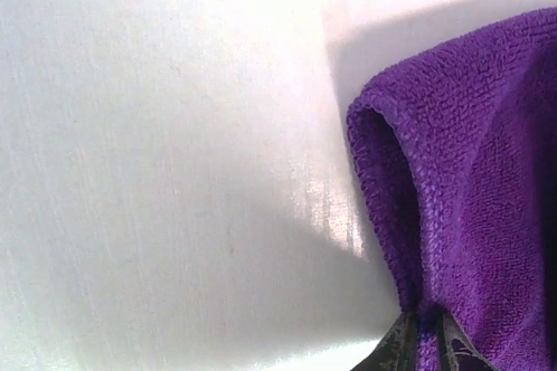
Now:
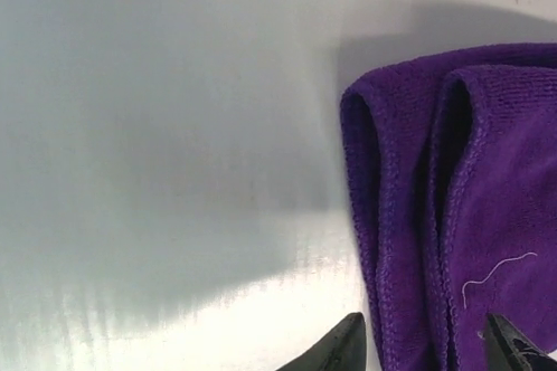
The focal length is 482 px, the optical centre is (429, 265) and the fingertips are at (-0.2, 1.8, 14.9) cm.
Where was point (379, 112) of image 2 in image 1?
[408, 134]
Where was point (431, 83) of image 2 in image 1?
[471, 81]
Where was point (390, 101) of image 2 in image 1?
[421, 115]
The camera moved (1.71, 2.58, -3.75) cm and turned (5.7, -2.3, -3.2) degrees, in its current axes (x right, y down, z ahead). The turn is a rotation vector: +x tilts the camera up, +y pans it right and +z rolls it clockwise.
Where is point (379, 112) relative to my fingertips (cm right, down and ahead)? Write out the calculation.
Match in image 1: (408, 134)
Lens distortion: small
Corrected for the turn = (408, 134) rotated by (-5.7, 2.3, 3.2) degrees = (433, 184)
Disparity in y = 184 - 112 = 72 px
Pixels from centre = 184 - 265 = -81 px
Depth = (focal length * move down - pixels from centre * move ahead) / disparity = (482 * 2.58 - (-81) * (-3.75)) / 72 = (1243.56 - 303.75) / 72 = 939.81 / 72 = 13.1 cm
Right of the camera = (x - centre x) * depth / focal length = (379 - 429) * 13.1 / 482 = -1.4 cm
Down from the camera = (y - centre y) * depth / focal length = (112 - 265) * 13.1 / 482 = -4.2 cm
Offset = (right, down, depth) - fingertips = (-1.4, -4.2, 13.1) - (-0.2, 1.8, 14.9) = (-1.2, -6.0, -1.8) cm
Would closing now pinch that exact spot? no
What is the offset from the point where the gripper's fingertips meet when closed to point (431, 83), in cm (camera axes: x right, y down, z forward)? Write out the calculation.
Match in image 1: (471, 81)
Lens distortion: small
Corrected for the turn = (471, 81) rotated by (-5.7, 2.3, 3.2) degrees = (498, 136)
Disparity in x = 498 - 431 = 67 px
Pixels from centre = 498 - 429 = 69 px
Depth = (focal length * move right - pixels from centre * move ahead) / disparity = (482 * 1.71 - 69 * (-3.75)) / 67 = (824.22 - (-258.75)) / 67 = 1082.97 / 67 = 16.2 cm
Right of the camera = (x - centre x) * depth / focal length = (431 - 429) * 16.2 / 482 = 0.1 cm
Down from the camera = (y - centre y) * depth / focal length = (83 - 265) * 16.2 / 482 = -6.1 cm
Offset = (right, down, depth) - fingertips = (0.1, -6.1, 16.2) - (-0.2, 1.8, 14.9) = (0.3, -7.9, 1.3) cm
Would closing now pinch that exact spot? no
